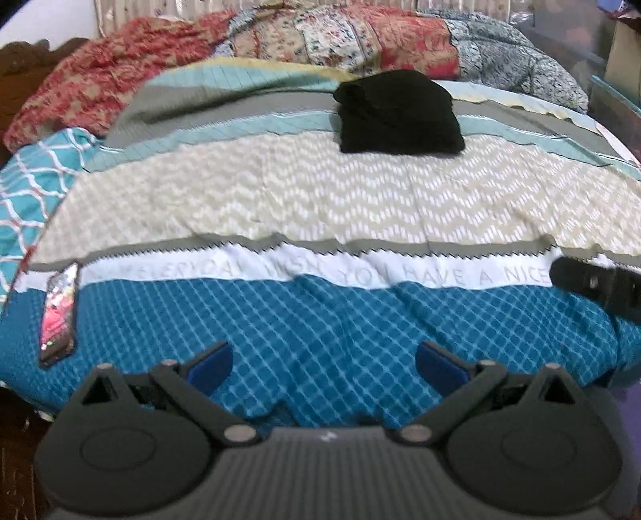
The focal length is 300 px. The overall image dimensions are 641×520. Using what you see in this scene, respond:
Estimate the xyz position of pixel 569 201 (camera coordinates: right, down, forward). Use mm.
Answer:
(371, -117, 339)

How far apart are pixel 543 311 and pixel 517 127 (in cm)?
46.4

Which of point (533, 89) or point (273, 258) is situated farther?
point (533, 89)

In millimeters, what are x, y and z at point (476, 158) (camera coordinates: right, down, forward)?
(238, -192, 414)

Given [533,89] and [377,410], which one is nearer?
[377,410]

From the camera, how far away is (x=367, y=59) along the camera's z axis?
0.580 metres

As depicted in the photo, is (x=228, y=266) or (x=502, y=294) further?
(x=228, y=266)

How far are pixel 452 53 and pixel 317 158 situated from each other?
56.0 centimetres

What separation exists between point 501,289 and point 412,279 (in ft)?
0.311

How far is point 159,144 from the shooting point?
526 mm

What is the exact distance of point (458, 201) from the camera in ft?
1.169

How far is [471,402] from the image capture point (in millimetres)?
69

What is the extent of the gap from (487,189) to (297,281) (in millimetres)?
286

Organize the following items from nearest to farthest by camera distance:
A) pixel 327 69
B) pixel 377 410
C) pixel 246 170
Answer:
1. pixel 377 410
2. pixel 246 170
3. pixel 327 69

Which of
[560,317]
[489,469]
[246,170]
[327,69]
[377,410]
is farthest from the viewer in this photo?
[327,69]

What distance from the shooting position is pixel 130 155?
1.699ft

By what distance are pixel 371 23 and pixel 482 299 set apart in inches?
28.95

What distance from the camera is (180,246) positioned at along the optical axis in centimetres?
32.2

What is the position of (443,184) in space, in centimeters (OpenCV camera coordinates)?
(15.9, -12.8, 37.9)

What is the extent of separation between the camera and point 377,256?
304 mm

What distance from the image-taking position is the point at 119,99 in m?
0.579

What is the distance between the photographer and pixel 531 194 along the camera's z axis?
34.3 centimetres

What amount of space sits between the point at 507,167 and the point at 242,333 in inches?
17.41
